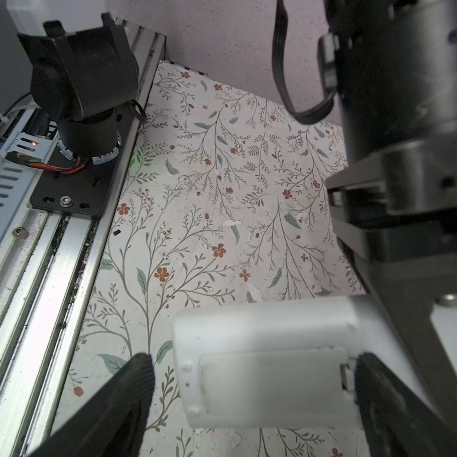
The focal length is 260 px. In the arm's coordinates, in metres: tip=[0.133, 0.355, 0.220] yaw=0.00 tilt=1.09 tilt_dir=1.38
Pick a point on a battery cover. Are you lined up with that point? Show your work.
Battery cover: at (268, 380)
Where the gripper would land if lowered vertically: (246, 369)
Offset right in the picture: about 0.008 m
Offset up in the picture: about -0.003 m
Picture right, in the arm's axes = (cos(yaw), sin(yaw)) = (cos(0.00), sin(0.00)) = (1.000, 0.000)
Picture up, in the arm's axes = (-sin(yaw), cos(yaw)) = (0.000, 1.000)
Move = offset right * picture right + offset up * picture up = 0.008 * (1.000, 0.000) + (-0.003) * (0.000, 1.000) = (0.008, -0.003) m
New position = tip + move = (0.133, 0.355) + (0.008, -0.003) = (0.141, 0.352) m
Distance to move = sqrt(0.008^2 + (-0.003)^2) = 0.009 m
Lined up (within 0.02 m)? 0.009 < 0.02, so yes
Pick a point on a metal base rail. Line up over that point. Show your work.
Metal base rail: at (22, 277)
Where the gripper would land if lowered vertically: (246, 369)
Offset right in the picture: about -0.166 m
Offset up in the picture: about 0.087 m
Picture right, in the arm's axes = (cos(yaw), sin(yaw)) = (cos(0.00), sin(0.00)) = (1.000, 0.000)
Picture up, in the arm's axes = (-sin(yaw), cos(yaw)) = (0.000, 1.000)
Move = offset right * picture right + offset up * picture up = -0.166 * (1.000, 0.000) + 0.087 * (0.000, 1.000) = (-0.166, 0.087) m
New position = tip + move = (0.133, 0.355) + (-0.166, 0.087) = (-0.033, 0.442) m
Distance to move = sqrt((-0.166)^2 + 0.087^2) = 0.187 m
Already lined up (within 0.02 m)? 0.187 >= 0.02, so no
